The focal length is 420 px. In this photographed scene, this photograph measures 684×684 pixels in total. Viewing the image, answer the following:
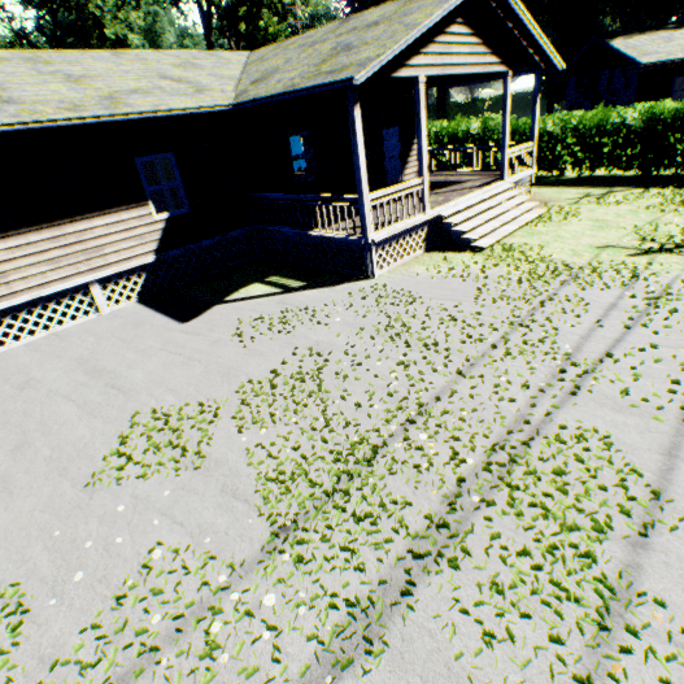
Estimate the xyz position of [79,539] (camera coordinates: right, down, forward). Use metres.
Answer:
(-2.89, 2.17, 4.78)

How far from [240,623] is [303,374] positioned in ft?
12.6

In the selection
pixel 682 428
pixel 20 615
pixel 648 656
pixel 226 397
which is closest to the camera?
pixel 648 656

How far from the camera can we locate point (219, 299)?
1085 centimetres

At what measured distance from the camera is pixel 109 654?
368 cm

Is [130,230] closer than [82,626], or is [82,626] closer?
[82,626]

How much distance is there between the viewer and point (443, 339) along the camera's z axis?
295 inches

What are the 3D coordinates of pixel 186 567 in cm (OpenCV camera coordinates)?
(-153, 222, 425)

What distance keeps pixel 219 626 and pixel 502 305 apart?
23.2ft

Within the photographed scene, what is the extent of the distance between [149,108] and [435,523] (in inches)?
407

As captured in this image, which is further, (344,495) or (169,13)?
(169,13)

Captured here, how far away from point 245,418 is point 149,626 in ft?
9.20

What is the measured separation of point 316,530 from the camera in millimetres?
4385

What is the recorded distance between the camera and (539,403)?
5.64m

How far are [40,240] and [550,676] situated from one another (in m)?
11.6

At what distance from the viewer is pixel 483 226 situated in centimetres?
1224

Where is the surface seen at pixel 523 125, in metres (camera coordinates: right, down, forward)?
(8.59, -10.25, 18.92)

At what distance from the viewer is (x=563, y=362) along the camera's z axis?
20.9 ft

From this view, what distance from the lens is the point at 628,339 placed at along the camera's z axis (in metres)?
6.67

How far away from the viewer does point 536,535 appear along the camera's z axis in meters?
4.02

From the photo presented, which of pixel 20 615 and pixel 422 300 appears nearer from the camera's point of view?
pixel 20 615

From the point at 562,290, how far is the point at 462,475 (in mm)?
5671

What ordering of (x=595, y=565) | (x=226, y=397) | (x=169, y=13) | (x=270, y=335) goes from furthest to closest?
1. (x=169, y=13)
2. (x=270, y=335)
3. (x=226, y=397)
4. (x=595, y=565)
